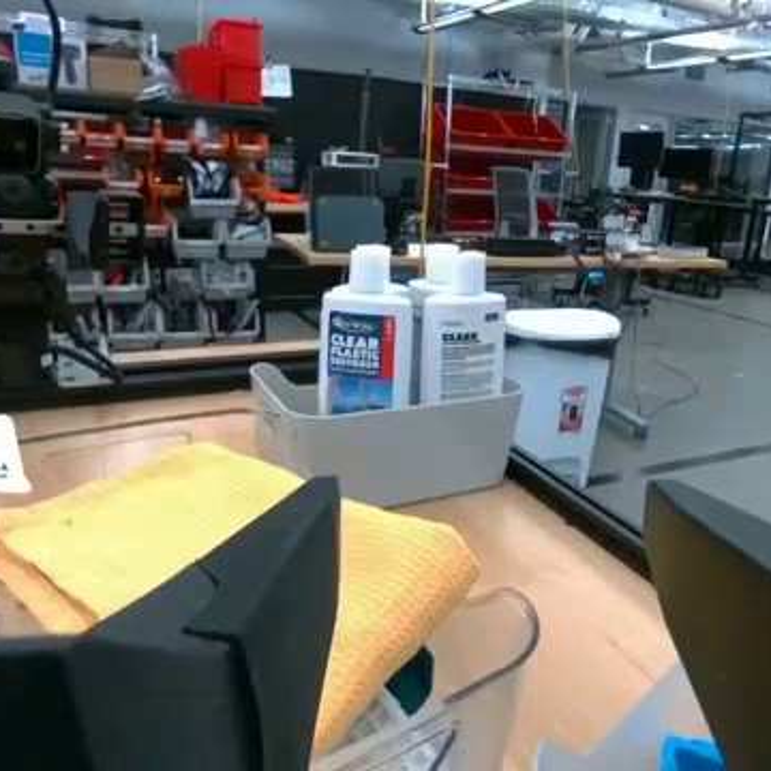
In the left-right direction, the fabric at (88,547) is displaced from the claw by 160 mm left.
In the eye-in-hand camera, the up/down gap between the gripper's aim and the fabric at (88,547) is 110 mm down.
